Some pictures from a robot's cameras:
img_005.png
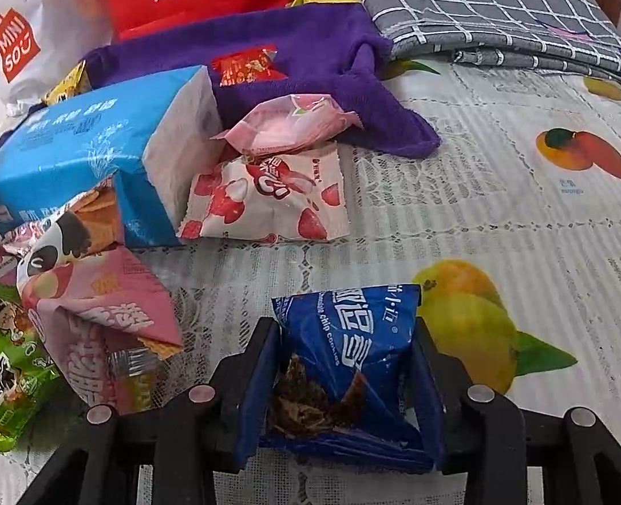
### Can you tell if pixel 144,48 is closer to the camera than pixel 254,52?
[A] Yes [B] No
[B] No

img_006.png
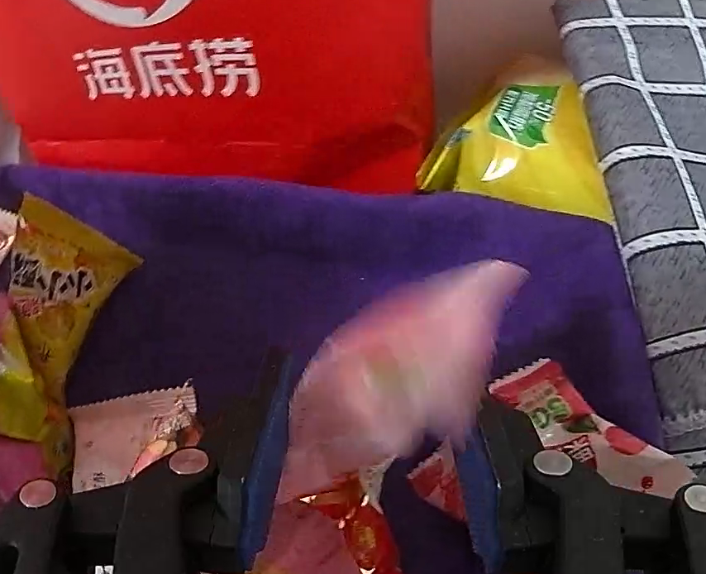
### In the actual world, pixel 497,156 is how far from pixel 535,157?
1.7 centimetres.

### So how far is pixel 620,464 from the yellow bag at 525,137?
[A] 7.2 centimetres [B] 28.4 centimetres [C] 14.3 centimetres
[C] 14.3 centimetres

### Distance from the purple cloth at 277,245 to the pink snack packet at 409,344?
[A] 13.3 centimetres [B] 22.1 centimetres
[A] 13.3 centimetres

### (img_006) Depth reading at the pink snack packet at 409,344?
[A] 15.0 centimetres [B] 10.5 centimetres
[B] 10.5 centimetres

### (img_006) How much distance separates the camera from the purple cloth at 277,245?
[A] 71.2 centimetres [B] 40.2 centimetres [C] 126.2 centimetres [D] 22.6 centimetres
[D] 22.6 centimetres

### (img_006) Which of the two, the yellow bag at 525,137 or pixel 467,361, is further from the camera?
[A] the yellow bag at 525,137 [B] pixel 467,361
[A] the yellow bag at 525,137

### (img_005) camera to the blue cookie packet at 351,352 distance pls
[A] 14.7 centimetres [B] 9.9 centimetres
[B] 9.9 centimetres

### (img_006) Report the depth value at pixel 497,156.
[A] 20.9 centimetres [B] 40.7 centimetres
[A] 20.9 centimetres

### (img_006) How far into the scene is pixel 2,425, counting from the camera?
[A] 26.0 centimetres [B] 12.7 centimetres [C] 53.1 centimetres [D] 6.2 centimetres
[B] 12.7 centimetres

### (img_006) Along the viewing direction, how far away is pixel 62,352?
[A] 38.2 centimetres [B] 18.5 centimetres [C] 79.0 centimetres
[B] 18.5 centimetres

